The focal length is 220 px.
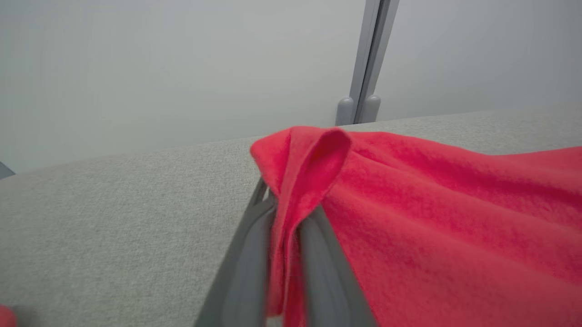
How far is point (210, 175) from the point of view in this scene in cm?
23.1

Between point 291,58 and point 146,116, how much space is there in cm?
36.2

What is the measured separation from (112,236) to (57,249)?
46mm

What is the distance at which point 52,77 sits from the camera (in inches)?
17.18

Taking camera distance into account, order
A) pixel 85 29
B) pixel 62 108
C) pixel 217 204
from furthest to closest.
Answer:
pixel 62 108
pixel 85 29
pixel 217 204

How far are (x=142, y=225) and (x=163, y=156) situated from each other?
0.10m

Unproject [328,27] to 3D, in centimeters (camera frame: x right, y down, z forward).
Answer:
(7.4, -25.3, 42.8)

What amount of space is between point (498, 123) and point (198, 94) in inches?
20.82

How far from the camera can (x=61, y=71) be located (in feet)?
1.41

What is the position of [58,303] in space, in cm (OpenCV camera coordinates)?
(-15.9, 10.1, 14.3)

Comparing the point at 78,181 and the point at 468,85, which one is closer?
the point at 78,181

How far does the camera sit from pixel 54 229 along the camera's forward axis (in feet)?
0.62

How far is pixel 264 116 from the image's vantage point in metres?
0.55

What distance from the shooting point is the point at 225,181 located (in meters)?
0.22

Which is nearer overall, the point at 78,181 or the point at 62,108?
the point at 78,181

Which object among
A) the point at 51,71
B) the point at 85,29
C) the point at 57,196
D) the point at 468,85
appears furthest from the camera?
the point at 468,85

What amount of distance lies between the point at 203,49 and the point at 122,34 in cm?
14.3

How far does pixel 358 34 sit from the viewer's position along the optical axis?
0.44 meters

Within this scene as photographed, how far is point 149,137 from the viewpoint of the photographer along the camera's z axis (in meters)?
0.56

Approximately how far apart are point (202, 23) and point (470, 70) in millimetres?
605

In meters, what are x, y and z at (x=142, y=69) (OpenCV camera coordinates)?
(-0.299, -0.180, 0.446)

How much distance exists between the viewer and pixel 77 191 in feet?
0.74

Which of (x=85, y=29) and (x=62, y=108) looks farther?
(x=62, y=108)
